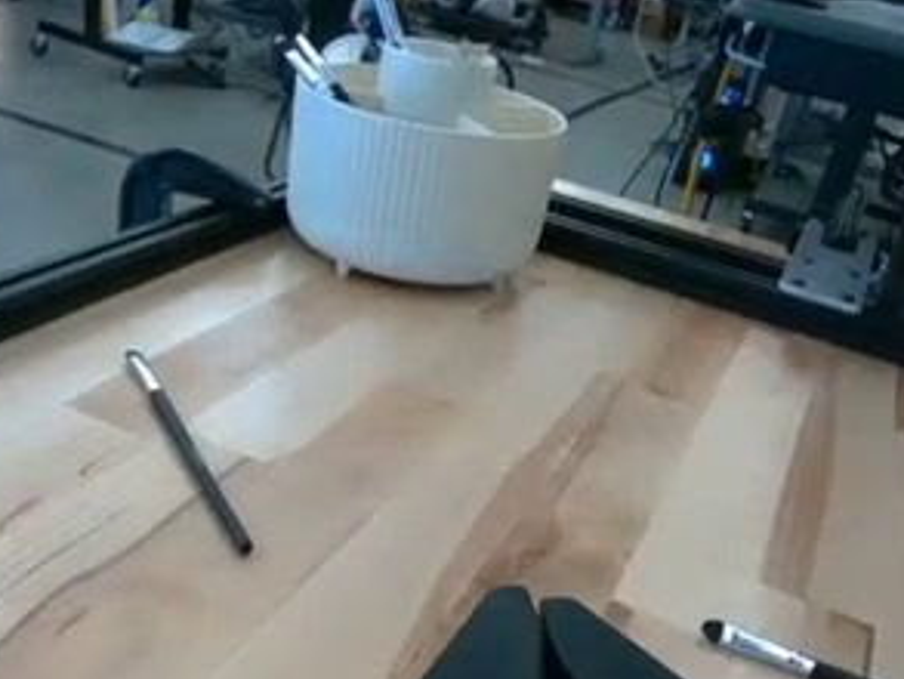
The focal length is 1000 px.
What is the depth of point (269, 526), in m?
0.34
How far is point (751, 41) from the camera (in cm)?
89.1
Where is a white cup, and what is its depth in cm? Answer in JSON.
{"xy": [436, 72], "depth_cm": 51.5}
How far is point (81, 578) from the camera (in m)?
0.30
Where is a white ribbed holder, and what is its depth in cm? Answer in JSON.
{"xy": [418, 195], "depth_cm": 50.8}
